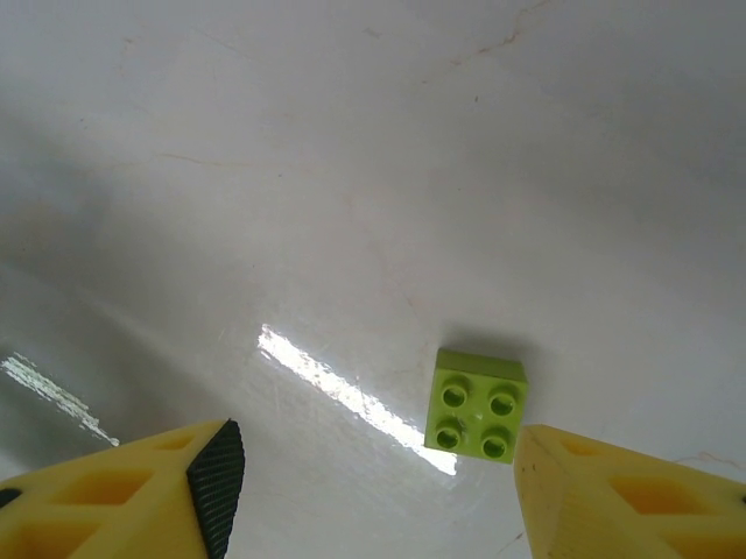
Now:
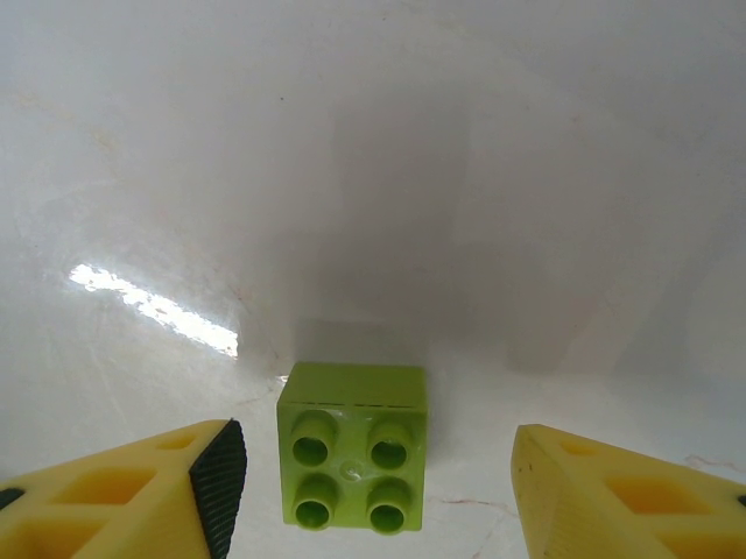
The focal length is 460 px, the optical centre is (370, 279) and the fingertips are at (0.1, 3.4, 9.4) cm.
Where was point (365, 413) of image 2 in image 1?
[490, 380]
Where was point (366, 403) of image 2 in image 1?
[490, 374]
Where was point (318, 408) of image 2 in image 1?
[461, 373]
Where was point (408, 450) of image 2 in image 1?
[513, 406]
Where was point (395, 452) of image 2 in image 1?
[505, 406]
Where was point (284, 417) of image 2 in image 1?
[439, 376]
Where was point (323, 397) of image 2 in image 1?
[463, 367]
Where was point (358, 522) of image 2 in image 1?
[475, 449]
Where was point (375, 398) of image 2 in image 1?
[496, 373]
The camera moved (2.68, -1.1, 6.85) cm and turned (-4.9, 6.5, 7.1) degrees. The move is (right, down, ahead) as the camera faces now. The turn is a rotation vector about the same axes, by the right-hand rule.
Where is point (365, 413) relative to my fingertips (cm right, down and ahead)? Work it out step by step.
Match in image 1: (490, 380)
Lens distortion: small
Corrected for the turn = (490, 380) rotated by (4.9, -6.5, -7.1) degrees = (443, 326)
Disparity in y = 326 - 413 = -87 px
Pixels from centre = 326 - 279 = 47 px
Depth = (focal length * move down - pixels from centre * move ahead) / disparity = (460 * (-1.1) - 47 * 6.85) / (-87) = (-506 - 321.95) / (-87) = -827.95 / (-87) = 9.5 cm
Right of the camera = (x - centre x) * depth / focal length = (365 - 370) * 9.5 / 460 = -0.1 cm
Down from the camera = (y - centre y) * depth / focal length = (413 - 279) * 9.5 / 460 = 2.8 cm
Offset = (right, down, depth) - fingertips = (-0.1, 2.8, 9.5) - (0.1, 3.4, 9.4) = (-0.2, -0.6, 0.1) cm
Between the fingers? yes
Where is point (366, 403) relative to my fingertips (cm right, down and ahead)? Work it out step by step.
Match in image 1: (490, 374)
Lens distortion: small
Corrected for the turn = (490, 374) rotated by (4.9, -6.5, -7.1) degrees = (443, 320)
Disparity in y = 320 - 403 = -83 px
Pixels from centre = 320 - 279 = 41 px
Depth = (focal length * move down - pixels from centre * move ahead) / disparity = (460 * (-1.1) - 41 * 6.85) / (-83) = (-506 - 280.85) / (-83) = -786.85 / (-83) = 9.5 cm
Right of the camera = (x - centre x) * depth / focal length = (366 - 370) * 9.5 / 460 = -0.1 cm
Down from the camera = (y - centre y) * depth / focal length = (403 - 279) * 9.5 / 460 = 2.6 cm
Offset = (right, down, depth) - fingertips = (-0.1, 2.6, 9.5) - (0.1, 3.4, 9.4) = (-0.2, -0.8, 0.1) cm
Between the fingers? yes
